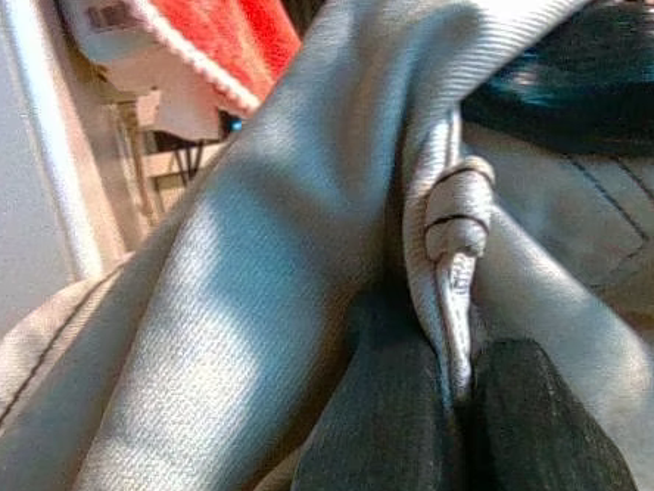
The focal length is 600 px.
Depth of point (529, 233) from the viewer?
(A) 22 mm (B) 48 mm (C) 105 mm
C
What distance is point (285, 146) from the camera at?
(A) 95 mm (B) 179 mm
A
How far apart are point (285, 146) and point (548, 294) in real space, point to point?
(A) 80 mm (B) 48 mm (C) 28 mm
B
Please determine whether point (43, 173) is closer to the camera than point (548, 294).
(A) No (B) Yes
A
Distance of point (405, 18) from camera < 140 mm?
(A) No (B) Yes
B
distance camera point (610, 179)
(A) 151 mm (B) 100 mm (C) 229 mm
B
